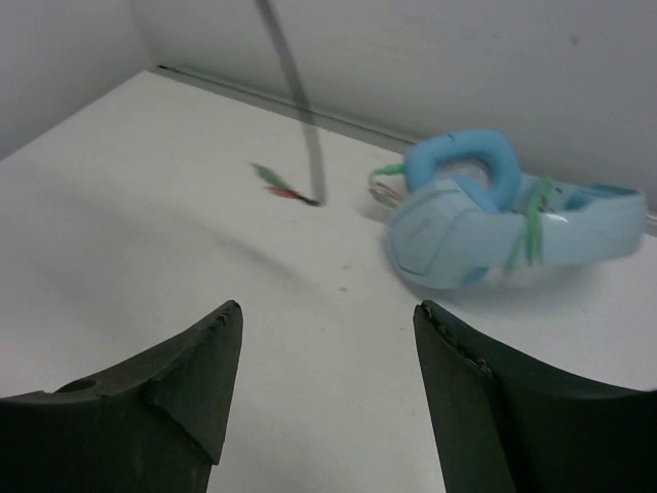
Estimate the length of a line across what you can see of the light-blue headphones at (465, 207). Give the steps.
True size ≈ 20.5 cm
Opposite edges: (388, 222), (599, 183)
Size in pixels = √((599 − 388)² + (222 − 183)²) = 215 px
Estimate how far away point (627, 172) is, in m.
0.443
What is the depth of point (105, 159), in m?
0.573
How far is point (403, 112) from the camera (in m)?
0.561
